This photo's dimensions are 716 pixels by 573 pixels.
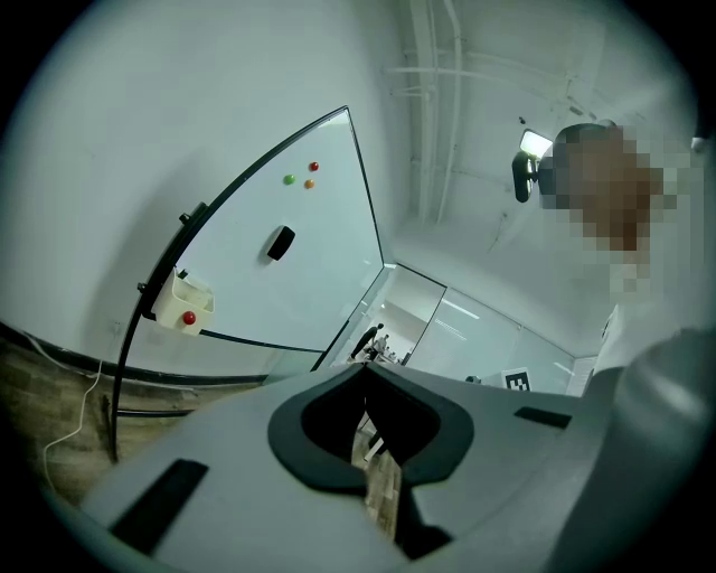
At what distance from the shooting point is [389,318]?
245.6 cm

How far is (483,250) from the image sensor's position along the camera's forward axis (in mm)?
2145

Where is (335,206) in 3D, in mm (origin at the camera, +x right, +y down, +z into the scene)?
(-94, -321, 656)

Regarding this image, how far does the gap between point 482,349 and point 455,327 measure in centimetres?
43.7

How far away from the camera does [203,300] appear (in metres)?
0.336

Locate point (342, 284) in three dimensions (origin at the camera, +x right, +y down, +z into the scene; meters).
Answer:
(-0.091, 0.005, 1.018)

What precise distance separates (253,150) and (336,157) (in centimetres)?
53.6

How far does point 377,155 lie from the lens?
1400 millimetres

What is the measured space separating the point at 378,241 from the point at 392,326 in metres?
1.611

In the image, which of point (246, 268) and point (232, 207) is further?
point (246, 268)

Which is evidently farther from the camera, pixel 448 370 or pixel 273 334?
pixel 448 370

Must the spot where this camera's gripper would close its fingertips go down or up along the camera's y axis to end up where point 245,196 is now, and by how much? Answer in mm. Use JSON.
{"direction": "up", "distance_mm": 283}

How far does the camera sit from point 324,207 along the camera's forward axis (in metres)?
0.615

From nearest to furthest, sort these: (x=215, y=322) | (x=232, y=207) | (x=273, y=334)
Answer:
(x=232, y=207) → (x=215, y=322) → (x=273, y=334)

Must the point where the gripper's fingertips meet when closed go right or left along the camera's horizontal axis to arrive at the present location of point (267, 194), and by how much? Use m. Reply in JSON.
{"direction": "left", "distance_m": 0.263}

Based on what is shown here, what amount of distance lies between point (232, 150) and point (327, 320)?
1.100 meters

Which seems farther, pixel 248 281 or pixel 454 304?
pixel 454 304

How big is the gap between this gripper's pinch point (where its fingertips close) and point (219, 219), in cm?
47.2

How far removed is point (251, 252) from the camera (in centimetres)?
45.7

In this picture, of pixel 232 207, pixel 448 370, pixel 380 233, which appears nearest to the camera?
pixel 232 207

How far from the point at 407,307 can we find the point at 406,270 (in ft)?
1.858

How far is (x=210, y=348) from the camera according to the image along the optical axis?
3.171 feet

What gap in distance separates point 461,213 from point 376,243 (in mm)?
1937

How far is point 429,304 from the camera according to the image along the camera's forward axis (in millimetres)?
2195

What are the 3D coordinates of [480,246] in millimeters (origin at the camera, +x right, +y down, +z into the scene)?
(1842, -562, 2179)

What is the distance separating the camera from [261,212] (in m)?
0.424

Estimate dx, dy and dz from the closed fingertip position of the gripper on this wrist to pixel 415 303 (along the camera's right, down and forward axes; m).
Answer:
(0.792, 0.222, 2.146)
